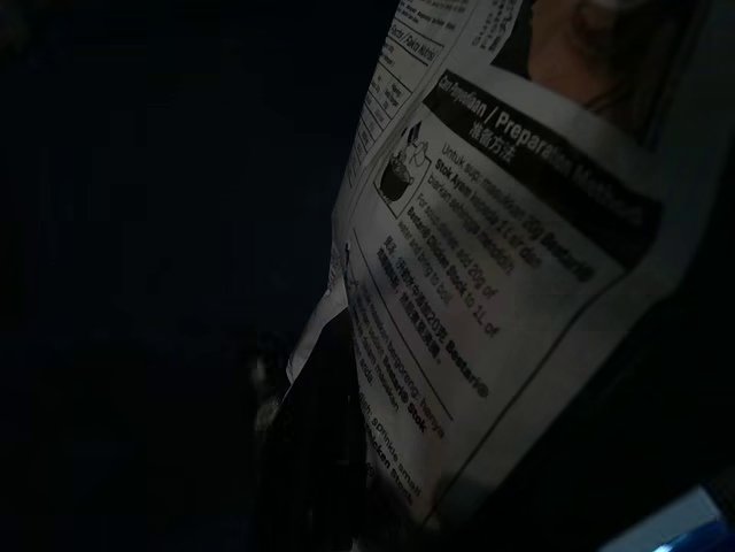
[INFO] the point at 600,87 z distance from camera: 6.9 centimeters
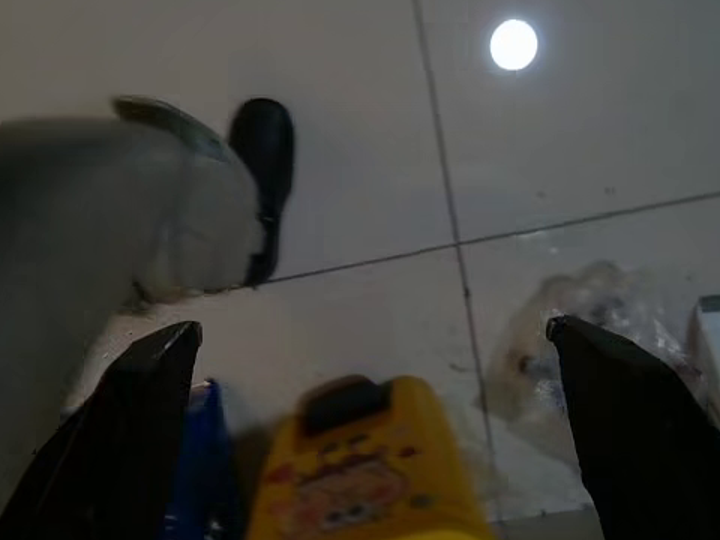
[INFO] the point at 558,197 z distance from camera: 63.7 centimeters
